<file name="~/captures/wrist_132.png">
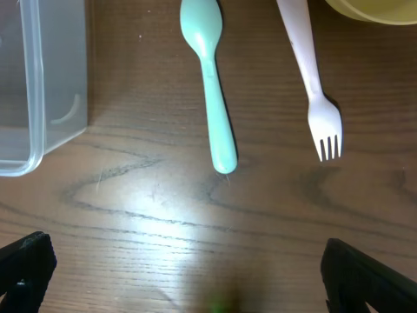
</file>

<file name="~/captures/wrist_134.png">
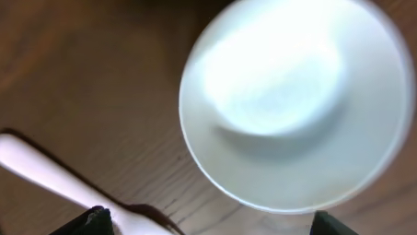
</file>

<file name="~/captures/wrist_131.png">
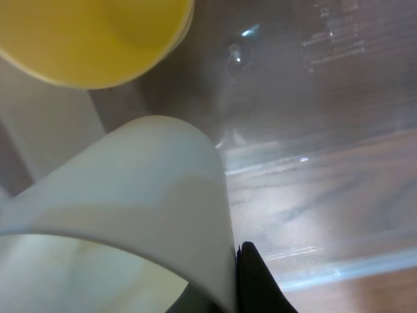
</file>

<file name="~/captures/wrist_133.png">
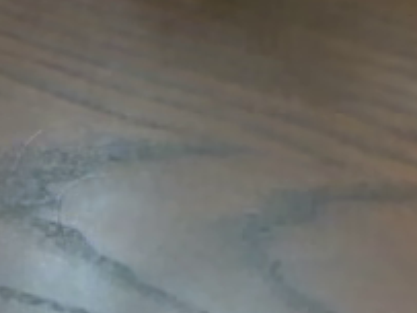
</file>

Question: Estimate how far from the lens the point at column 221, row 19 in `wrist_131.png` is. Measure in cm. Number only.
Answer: 16.9

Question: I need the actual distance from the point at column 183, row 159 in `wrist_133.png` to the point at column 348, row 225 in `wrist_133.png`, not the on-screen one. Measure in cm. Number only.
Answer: 7.1

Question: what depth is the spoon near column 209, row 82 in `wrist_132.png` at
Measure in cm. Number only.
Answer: 24.3

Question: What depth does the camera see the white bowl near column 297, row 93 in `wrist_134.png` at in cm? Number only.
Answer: 19.9

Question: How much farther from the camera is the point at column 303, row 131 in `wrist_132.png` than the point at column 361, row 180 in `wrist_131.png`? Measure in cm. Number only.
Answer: 5.6

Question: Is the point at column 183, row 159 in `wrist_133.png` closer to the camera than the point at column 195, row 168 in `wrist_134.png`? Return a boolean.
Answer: false

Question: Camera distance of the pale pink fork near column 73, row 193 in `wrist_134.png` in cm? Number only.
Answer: 21.0

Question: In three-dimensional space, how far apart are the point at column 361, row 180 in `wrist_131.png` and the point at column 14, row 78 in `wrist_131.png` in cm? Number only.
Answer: 24.5

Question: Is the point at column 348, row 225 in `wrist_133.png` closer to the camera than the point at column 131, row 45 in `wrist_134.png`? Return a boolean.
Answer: false

